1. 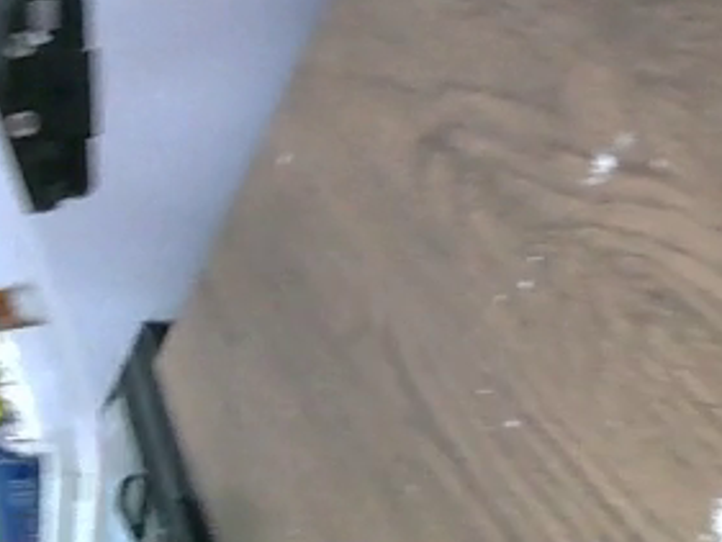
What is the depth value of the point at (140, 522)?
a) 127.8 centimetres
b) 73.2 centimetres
b) 73.2 centimetres
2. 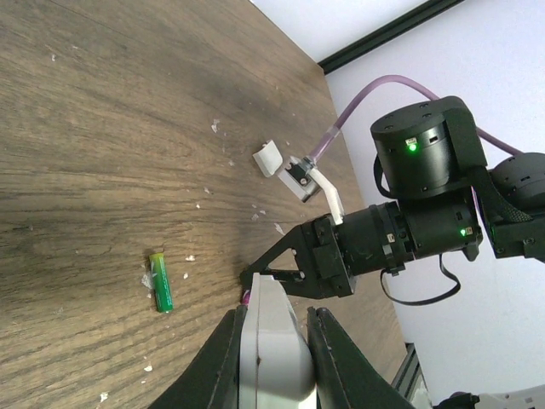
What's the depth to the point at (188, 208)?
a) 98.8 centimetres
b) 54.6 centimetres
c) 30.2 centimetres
c) 30.2 centimetres
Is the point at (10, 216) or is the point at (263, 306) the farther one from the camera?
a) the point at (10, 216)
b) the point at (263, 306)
a) the point at (10, 216)
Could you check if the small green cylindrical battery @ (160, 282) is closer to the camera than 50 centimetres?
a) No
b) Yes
b) Yes
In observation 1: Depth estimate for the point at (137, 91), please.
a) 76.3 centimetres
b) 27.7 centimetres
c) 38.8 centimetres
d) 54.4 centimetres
a) 76.3 centimetres
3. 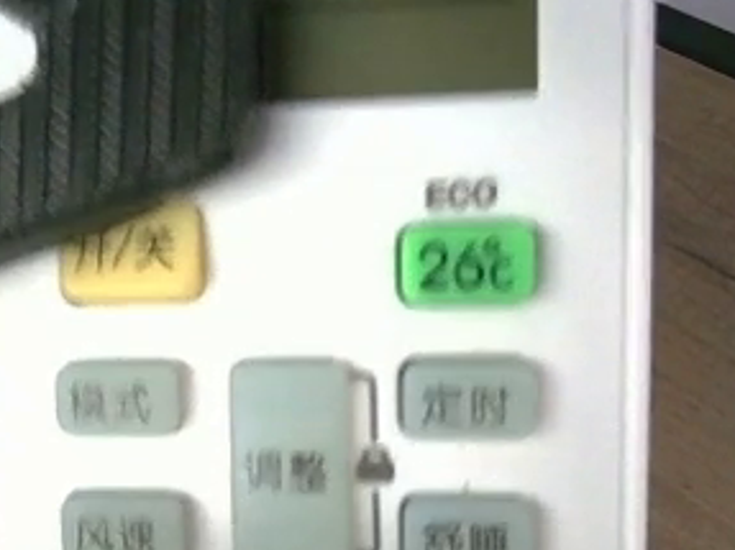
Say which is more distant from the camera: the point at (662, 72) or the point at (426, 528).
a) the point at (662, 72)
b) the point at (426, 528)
a) the point at (662, 72)
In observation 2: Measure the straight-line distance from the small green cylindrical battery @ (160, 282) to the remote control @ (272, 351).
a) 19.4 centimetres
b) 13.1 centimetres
a) 19.4 centimetres
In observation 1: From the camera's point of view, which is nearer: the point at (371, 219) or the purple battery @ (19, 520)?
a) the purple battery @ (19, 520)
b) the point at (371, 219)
a) the purple battery @ (19, 520)
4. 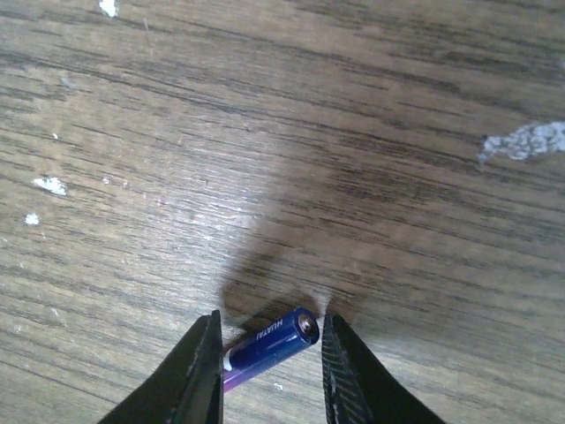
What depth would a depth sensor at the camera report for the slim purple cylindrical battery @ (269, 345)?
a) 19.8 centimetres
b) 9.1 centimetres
b) 9.1 centimetres
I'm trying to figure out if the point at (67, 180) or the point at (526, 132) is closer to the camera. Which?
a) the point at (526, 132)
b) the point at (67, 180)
a) the point at (526, 132)
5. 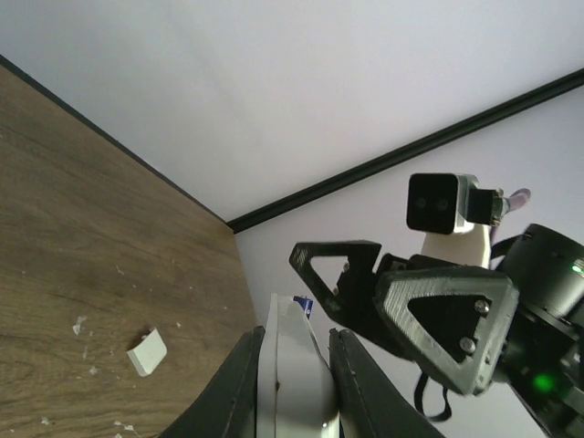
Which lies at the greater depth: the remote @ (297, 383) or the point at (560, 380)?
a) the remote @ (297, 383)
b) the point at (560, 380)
b) the point at (560, 380)
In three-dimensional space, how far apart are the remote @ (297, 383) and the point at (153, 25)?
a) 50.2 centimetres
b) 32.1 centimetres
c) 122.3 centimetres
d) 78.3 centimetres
a) 50.2 centimetres
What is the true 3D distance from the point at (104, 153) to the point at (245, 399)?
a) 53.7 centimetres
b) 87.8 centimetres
a) 53.7 centimetres
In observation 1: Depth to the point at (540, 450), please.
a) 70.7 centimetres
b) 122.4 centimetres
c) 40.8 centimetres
c) 40.8 centimetres
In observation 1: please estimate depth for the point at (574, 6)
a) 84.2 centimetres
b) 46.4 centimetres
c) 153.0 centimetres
b) 46.4 centimetres
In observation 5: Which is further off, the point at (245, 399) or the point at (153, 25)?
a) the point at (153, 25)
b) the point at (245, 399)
a) the point at (153, 25)
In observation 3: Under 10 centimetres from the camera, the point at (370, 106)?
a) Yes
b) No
a) Yes
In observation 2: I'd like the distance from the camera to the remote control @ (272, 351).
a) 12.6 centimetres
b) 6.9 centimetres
b) 6.9 centimetres
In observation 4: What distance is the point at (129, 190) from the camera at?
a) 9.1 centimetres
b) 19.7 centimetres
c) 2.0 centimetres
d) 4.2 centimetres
a) 9.1 centimetres
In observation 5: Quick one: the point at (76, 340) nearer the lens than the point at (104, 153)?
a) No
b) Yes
b) Yes
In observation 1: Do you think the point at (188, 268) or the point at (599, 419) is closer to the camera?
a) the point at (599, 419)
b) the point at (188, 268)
a) the point at (599, 419)
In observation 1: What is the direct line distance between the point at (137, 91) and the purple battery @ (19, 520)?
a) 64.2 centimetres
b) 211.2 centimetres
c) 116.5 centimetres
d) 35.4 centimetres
a) 64.2 centimetres
